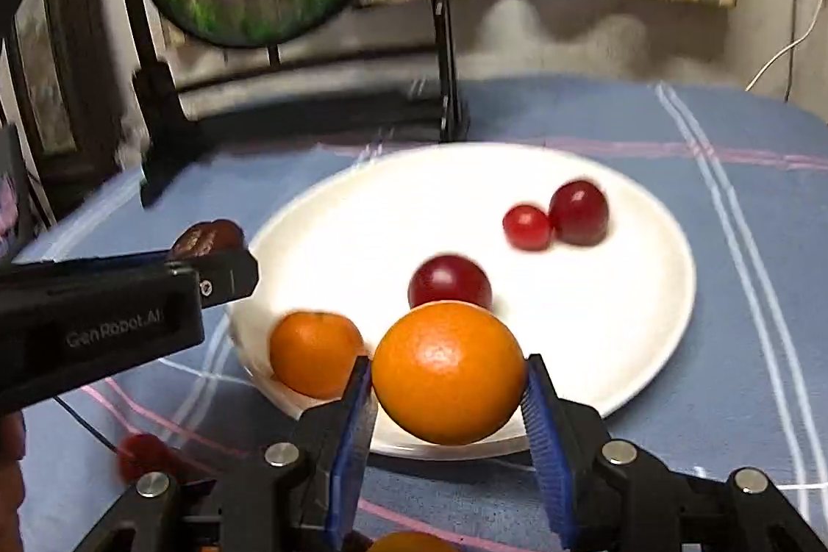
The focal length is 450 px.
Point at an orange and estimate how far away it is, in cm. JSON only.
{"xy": [448, 369], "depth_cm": 9.9}
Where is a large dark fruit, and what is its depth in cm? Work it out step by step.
Position in the image: (578, 209)
Endpoints: (578, 179), (578, 245)
Span in the image = 245 - 179 = 66 px
Physical span: about 4.0 cm
Depth = focal length * physical span / span in the image = 450 * 4.0 / 66 = 27.3 cm
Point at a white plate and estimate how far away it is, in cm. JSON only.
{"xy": [607, 312], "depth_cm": 22.8}
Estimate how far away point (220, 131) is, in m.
0.45
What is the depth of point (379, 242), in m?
0.30
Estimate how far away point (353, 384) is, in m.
0.10
